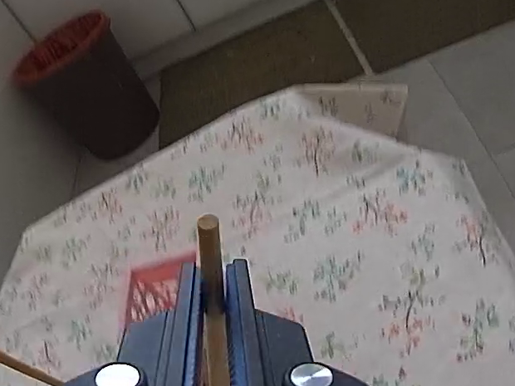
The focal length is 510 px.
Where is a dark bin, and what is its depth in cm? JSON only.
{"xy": [78, 75], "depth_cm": 106.7}
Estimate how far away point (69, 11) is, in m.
1.258
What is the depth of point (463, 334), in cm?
35.4
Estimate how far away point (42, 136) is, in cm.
120.3
